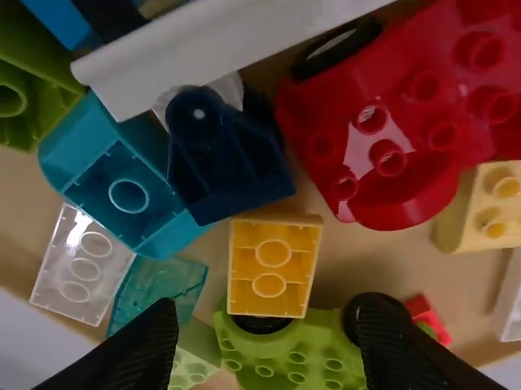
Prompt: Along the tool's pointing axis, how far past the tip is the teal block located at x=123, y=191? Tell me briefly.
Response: About 22 millimetres.

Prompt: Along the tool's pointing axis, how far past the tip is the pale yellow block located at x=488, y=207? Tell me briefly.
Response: About 27 millimetres.

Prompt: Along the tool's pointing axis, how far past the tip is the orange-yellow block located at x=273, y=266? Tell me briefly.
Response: About 27 millimetres.

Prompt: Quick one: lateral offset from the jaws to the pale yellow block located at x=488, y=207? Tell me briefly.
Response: Should be 77 millimetres right.

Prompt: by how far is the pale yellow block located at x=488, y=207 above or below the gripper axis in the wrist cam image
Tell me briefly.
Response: Jog 21 millimetres up.

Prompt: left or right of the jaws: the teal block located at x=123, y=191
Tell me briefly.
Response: Left, as far as I can tell.

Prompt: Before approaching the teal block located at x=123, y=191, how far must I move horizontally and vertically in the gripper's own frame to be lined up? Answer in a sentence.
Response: It's 47 millimetres left and 30 millimetres up in the gripper's frame.

